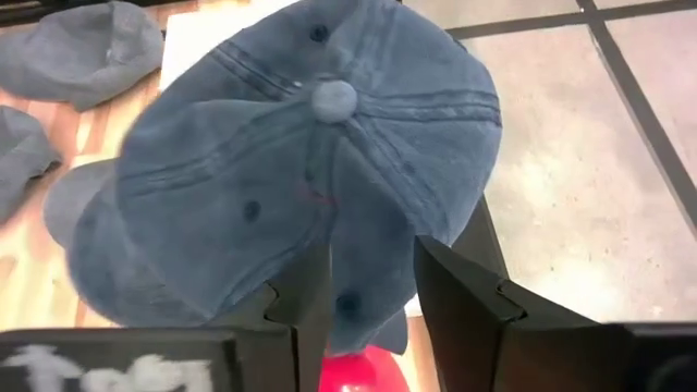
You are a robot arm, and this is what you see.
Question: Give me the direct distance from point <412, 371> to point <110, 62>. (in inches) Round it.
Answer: 23 in

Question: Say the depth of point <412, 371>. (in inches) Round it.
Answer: 15 in

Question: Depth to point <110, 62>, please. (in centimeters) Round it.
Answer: 51 cm

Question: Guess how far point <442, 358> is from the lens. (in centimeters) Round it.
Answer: 9 cm

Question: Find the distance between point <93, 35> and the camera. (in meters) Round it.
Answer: 0.54 m

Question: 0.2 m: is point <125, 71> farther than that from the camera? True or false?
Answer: true

